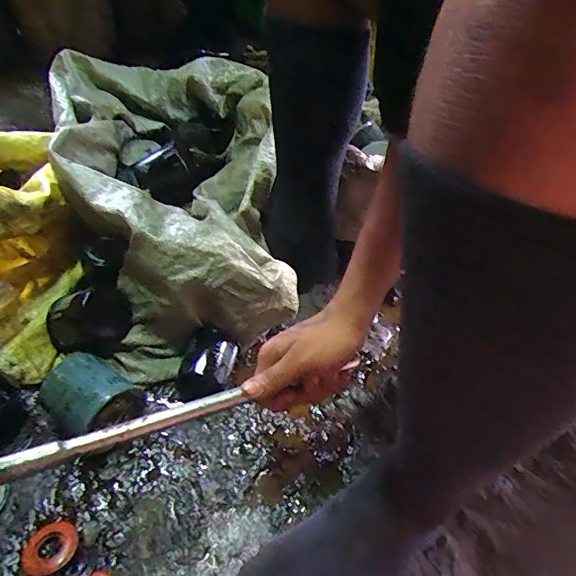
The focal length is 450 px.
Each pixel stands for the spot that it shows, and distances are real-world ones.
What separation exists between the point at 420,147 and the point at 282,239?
20.57 inches

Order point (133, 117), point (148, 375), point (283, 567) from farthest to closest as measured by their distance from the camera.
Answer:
1. point (133, 117)
2. point (148, 375)
3. point (283, 567)

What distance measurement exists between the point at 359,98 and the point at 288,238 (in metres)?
0.229

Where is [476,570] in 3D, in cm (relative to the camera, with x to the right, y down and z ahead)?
(19.0, 28.4, 45.2)

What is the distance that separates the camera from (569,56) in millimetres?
124

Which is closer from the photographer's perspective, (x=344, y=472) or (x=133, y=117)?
(x=344, y=472)

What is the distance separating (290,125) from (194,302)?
272 millimetres

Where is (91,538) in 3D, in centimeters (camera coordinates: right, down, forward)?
(-19.5, 24.8, 44.4)

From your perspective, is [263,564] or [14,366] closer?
[263,564]

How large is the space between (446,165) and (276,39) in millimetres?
458

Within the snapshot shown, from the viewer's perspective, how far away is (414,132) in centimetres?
16.5

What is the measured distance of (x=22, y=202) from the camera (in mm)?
517

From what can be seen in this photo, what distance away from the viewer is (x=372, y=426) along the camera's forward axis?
0.558 metres

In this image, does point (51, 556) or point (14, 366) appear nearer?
point (51, 556)

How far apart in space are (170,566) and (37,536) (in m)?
0.133

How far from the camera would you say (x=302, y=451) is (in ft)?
1.748

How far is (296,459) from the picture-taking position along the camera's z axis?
1.726 feet

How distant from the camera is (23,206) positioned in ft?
1.696

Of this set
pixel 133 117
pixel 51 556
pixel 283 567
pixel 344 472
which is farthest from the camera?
pixel 133 117

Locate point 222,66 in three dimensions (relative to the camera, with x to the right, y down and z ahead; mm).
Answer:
(-129, -438, 886)

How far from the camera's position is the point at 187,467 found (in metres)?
0.508

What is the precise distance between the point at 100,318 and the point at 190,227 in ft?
0.574

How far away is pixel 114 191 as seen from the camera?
551mm
